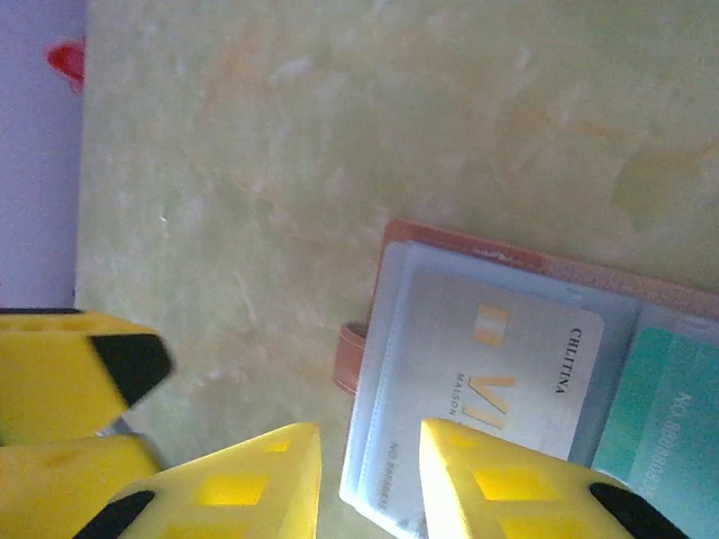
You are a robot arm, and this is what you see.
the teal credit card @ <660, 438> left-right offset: 6.6 centimetres right
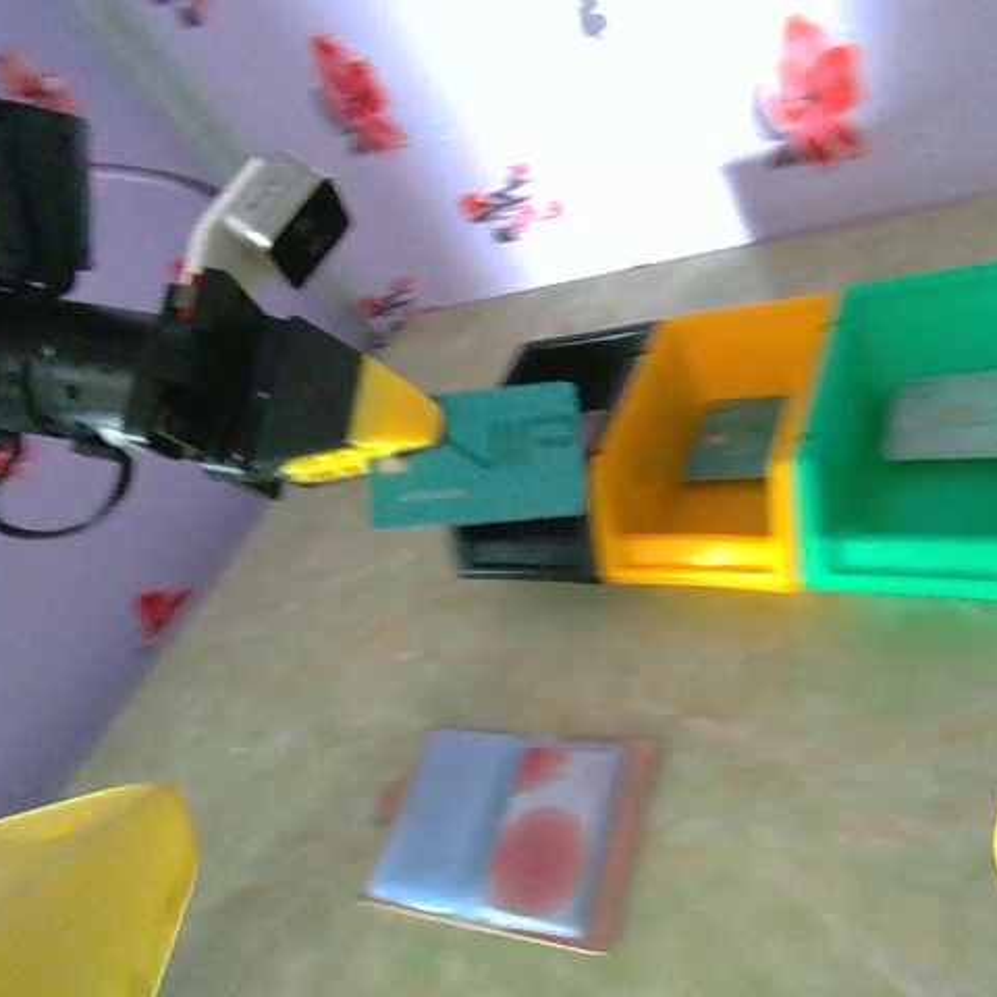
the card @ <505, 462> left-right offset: 3.1 centimetres left
